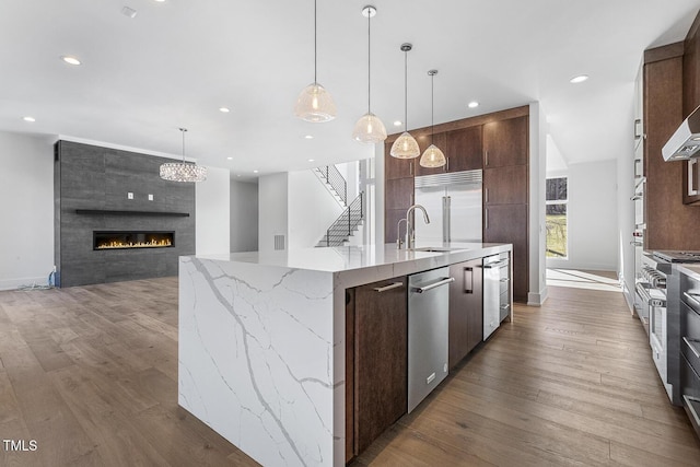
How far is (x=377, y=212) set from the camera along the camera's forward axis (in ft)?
21.2

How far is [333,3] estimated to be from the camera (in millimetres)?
2600

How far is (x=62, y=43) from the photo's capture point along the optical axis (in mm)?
3154

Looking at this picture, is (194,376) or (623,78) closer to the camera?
(194,376)

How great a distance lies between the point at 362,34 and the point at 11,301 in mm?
6323

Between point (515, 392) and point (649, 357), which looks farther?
point (649, 357)

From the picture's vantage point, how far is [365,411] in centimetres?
146

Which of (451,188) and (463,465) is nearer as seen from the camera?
(463,465)

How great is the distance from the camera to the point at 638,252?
11.8ft

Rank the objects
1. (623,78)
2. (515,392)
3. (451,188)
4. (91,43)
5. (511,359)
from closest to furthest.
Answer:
(515,392)
(511,359)
(91,43)
(623,78)
(451,188)

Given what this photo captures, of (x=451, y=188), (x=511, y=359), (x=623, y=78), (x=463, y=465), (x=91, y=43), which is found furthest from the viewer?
(x=451, y=188)

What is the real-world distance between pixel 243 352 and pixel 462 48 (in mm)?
3429

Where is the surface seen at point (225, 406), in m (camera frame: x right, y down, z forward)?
(-0.64, 0.89, 1.67)

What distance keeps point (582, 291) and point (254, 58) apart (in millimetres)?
6182

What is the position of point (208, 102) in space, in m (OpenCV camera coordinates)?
(-2.02, -1.87, 4.63)

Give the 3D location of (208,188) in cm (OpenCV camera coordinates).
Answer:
(-391, -124, 897)

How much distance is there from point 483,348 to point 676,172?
8.25 ft

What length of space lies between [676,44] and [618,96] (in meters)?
1.39

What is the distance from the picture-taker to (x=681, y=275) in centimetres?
178

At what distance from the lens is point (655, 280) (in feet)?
6.91

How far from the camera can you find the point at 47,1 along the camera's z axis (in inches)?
102

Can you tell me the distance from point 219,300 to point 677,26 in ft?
14.6

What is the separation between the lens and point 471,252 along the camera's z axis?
2596 millimetres
